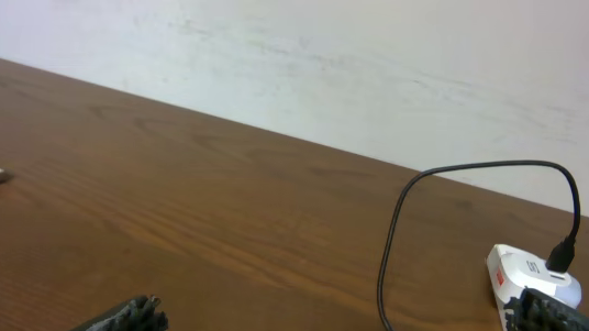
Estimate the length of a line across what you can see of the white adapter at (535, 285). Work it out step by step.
Physical size ≈ 7.2 cm
Edge pixels: (495, 295), (572, 276)
Size in the image = √((572 - 495)² + (295 - 276)²) = 79 px
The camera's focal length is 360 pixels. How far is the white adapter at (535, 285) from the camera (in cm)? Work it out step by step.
Distance = focal length · physical size / size in the image = 360 · 7.2 / 79 = 32.8 cm
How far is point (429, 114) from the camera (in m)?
0.566
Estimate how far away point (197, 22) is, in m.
0.581
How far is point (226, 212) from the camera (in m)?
0.415
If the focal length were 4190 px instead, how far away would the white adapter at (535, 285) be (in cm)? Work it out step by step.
Distance = focal length · physical size / size in the image = 4190 · 7.2 / 79 = 381.9 cm
